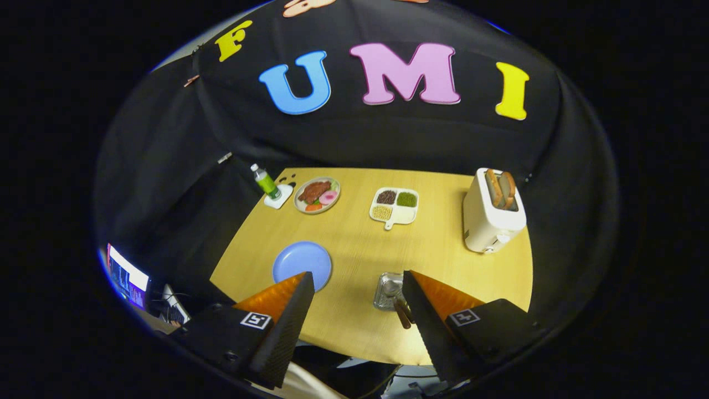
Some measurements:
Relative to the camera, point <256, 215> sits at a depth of 731 mm.
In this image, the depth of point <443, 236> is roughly 495 mm.
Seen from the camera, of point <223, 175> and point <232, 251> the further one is point <223, 175>.
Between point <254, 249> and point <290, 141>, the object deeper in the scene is point <290, 141>.
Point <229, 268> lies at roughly 541 mm from the camera.
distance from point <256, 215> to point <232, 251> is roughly 217 mm
